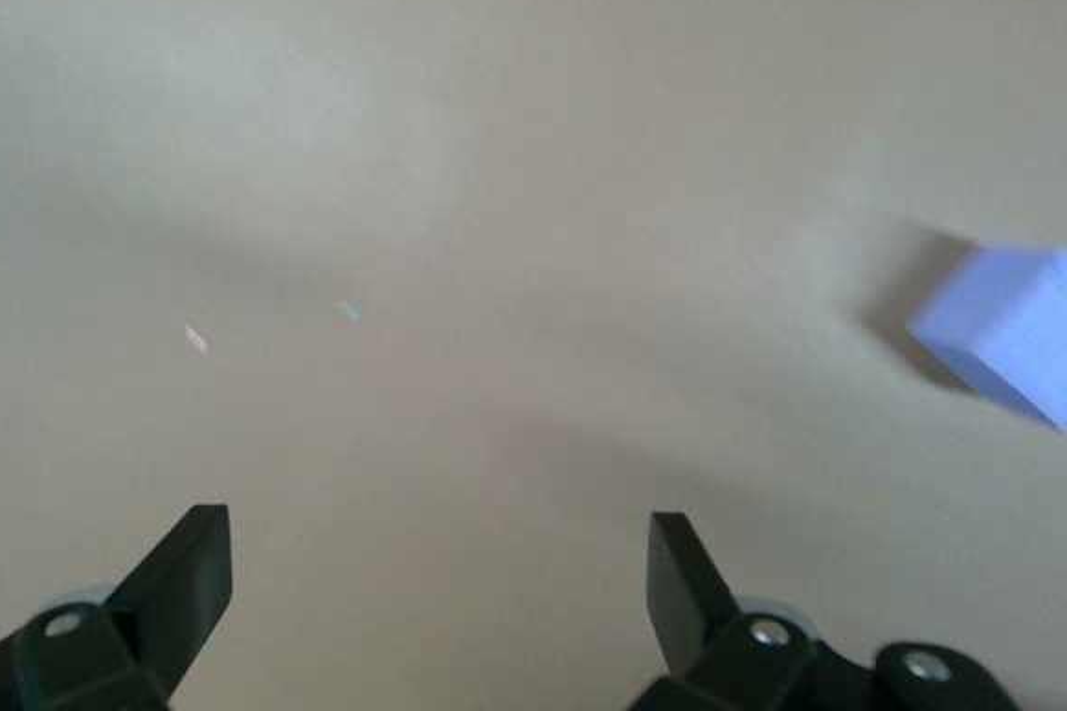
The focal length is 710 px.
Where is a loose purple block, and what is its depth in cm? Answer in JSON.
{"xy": [1003, 335], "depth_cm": 32.2}
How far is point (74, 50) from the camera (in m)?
0.39
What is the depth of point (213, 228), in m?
0.39
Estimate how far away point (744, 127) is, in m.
0.38
